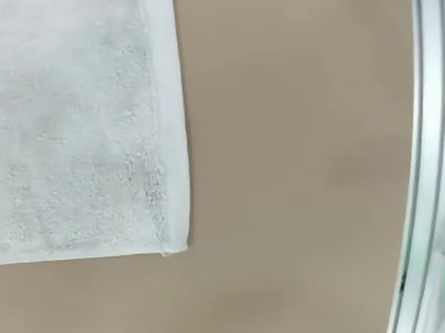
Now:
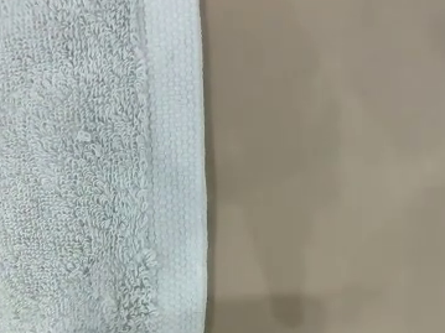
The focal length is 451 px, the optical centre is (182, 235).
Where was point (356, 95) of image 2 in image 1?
[258, 84]
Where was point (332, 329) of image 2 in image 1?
[259, 204]
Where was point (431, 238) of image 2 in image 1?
[308, 153]
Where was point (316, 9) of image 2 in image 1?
[236, 44]
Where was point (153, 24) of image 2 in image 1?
[159, 56]
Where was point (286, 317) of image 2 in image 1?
[233, 197]
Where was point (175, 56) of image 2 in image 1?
[170, 71]
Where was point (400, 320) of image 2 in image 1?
[298, 199]
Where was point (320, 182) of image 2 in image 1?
[243, 127]
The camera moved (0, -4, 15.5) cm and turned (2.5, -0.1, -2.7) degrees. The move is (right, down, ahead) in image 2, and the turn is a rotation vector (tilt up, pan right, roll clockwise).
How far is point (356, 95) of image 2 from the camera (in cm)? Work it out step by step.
Match in image 1: (258, 84)
Lens distortion: too large to triangulate
Depth ~ 12.9 cm
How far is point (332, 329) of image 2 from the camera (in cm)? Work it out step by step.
Match in image 1: (259, 204)
Lens distortion: too large to triangulate
Depth ~ 15.7 cm
